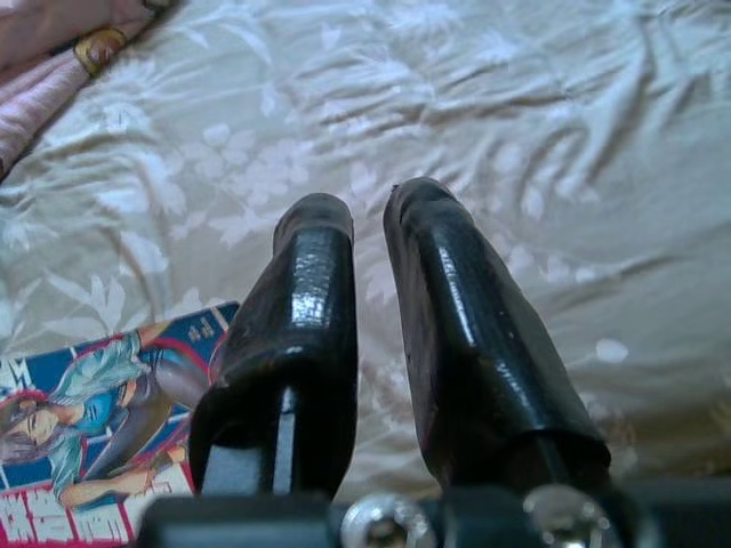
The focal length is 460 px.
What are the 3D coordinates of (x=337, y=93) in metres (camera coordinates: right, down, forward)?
(-0.035, -0.194, 0.503)

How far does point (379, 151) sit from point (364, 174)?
33mm

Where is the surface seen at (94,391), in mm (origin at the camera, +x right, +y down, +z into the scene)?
(-206, 92, 338)

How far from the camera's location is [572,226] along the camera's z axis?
15.75 inches

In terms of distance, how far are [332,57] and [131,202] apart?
279mm

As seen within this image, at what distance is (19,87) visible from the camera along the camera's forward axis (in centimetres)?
49.4

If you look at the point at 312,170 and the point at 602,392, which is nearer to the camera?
the point at 602,392

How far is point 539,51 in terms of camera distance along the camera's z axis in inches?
20.18

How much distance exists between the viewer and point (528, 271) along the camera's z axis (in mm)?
383

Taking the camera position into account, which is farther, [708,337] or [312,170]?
[312,170]

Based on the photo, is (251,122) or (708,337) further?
(251,122)

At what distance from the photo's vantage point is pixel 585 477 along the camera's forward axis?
2.79 inches

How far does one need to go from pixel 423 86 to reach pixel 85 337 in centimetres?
41.0

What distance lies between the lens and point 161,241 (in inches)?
16.41

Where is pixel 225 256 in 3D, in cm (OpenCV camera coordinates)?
(-12.8, -1.0, 40.7)

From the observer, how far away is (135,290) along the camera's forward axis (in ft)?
1.29

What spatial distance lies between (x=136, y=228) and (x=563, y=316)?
386 mm

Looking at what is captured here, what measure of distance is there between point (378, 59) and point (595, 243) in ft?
1.04

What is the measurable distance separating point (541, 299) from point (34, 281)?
0.44 meters

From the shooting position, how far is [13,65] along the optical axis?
1.679 ft

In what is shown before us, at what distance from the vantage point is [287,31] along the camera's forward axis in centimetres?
56.2
